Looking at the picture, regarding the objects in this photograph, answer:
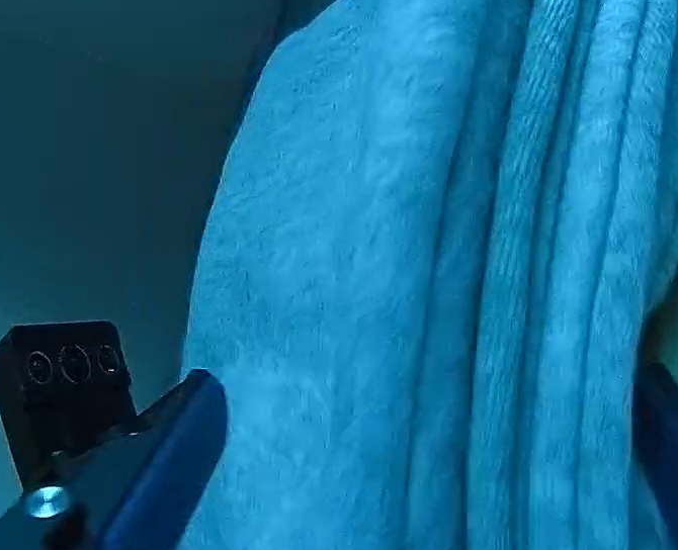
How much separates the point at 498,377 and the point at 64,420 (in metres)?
0.296

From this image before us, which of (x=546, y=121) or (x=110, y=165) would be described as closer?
(x=546, y=121)

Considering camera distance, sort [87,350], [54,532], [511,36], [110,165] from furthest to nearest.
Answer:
[110,165]
[87,350]
[511,36]
[54,532]

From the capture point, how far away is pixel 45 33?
1.124 metres

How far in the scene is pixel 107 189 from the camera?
116.6 cm

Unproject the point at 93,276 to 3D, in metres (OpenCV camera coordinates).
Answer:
(-0.476, 0.011, 1.142)

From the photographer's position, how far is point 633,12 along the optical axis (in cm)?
9.0

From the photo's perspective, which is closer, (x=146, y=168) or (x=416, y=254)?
(x=416, y=254)

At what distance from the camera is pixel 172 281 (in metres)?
1.182

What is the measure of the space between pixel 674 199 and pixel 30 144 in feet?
4.096

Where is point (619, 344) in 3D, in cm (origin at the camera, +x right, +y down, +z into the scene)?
(4.2, 1.1, 8.6)

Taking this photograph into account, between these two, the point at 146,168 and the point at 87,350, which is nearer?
the point at 87,350

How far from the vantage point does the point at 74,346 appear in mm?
344

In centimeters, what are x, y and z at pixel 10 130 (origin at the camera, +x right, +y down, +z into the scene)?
(-66.9, -26.7, 110.4)

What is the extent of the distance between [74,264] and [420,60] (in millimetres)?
1163

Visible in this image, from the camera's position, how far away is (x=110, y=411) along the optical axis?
0.347 metres

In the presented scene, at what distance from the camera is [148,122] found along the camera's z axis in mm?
1199

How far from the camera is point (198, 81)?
3.958ft

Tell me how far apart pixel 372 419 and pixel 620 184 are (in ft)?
0.171

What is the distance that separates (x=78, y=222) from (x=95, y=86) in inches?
11.11

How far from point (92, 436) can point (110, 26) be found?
0.950 m

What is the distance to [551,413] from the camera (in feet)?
0.285

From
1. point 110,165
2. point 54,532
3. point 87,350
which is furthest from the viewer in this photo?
point 110,165
